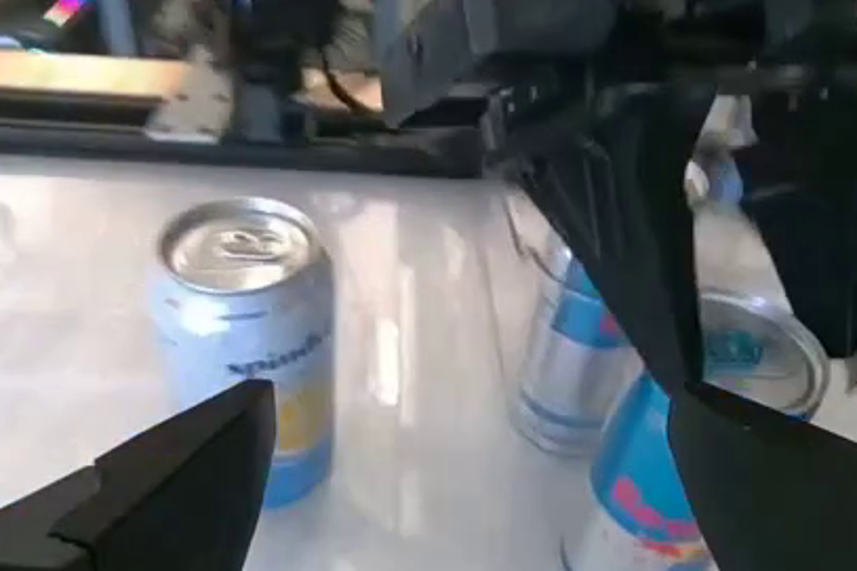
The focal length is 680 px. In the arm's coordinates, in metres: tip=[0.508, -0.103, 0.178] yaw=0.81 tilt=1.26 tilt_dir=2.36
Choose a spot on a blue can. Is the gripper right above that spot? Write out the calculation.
Blue can: pixel (632, 553)
Where the gripper would land: below the picture
Offset right in the picture ≈ 0.069 m
Offset up in the picture ≈ 0.053 m
Picture right, in the arm's axes = (cos(yaw), sin(yaw)) = (cos(0.81), sin(0.81)) = (0.689, 0.724)
Picture up, in the arm's axes = (-sin(yaw), cos(yaw)) = (-0.724, 0.689)
Move = offset right × picture right + offset up × picture up = 0.069 × (0.689, 0.724) + 0.053 × (-0.724, 0.689) = (0.009, 0.086) m
Target = tip + move = (0.508, -0.103) + (0.009, 0.086) = (0.517, -0.017) m
Length of the move = √(0.009² + 0.086²) = 0.086 m
Lined up (within 0.02 m)? 0.086 ≥ 0.02, so no
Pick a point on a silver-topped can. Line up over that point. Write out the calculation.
Silver-topped can: pixel (243, 281)
Where the gripper would land: below the picture
Offset right in the picture ≈ -0.064 m
Offset up in the picture ≈ 0.103 m
Picture right, in the arm's axes = (cos(yaw), sin(yaw)) = (cos(0.81), sin(0.81)) = (0.689, 0.724)
Picture up, in the arm's axes = (-sin(yaw), cos(yaw)) = (-0.724, 0.689)
Move = offset right × picture right + offset up × picture up = -0.064 × (0.689, 0.724) + 0.103 × (-0.724, 0.689) = (-0.119, 0.025) m
Target = tip + move = (0.508, -0.103) + (-0.119, 0.025) = (0.389, -0.078) m
Length of the move = √((-0.119)² + 0.025²) = 0.122 m
Lined up already (within 0.02 m)? 0.122 ≥ 0.02, so no
